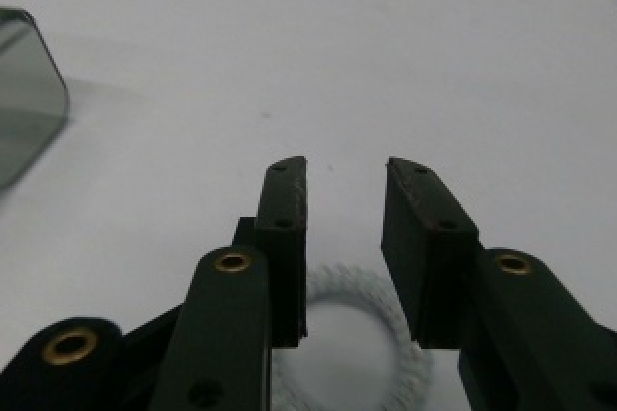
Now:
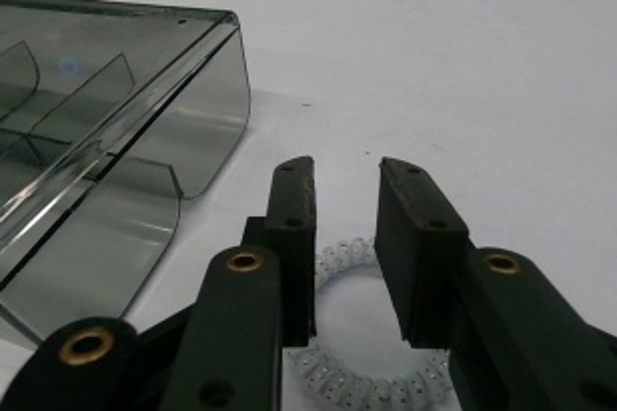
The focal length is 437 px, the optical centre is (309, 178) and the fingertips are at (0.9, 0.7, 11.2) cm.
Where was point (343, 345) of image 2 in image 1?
[309, 379]
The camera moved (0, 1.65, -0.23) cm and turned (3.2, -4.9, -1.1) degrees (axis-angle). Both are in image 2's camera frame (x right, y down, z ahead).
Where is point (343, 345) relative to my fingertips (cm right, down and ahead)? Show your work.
In image 1: (309, 379)
Lens distortion: small
With the camera's turn undone = (309, 379) rotated by (-3.2, 4.9, 1.1) degrees = (343, 410)
Shift in y = 410 - 345 = 65 px
Pixels from centre = 410 - 178 = 232 px
Depth = (focal length * move down - pixels from centre * move ahead) / shift = (437 * 1.65 - 232 * (-0.23)) / 65 = (721.05 - (-53.36)) / 65 = 774.41 / 65 = 11.9 cm
Right of the camera = (x - centre x) * depth / focal length = (343 - 309) * 11.9 / 437 = 0.9 cm
Down from the camera = (y - centre y) * depth / focal length = (345 - 178) * 11.9 / 437 = 4.5 cm
From the fingertips = (right, down, depth) - fingertips = (0.9, 4.5, 11.9) - (0.9, 0.7, 11.2) = (0.0, 3.8, 0.7) cm
Is that point where the fingertips would close? no
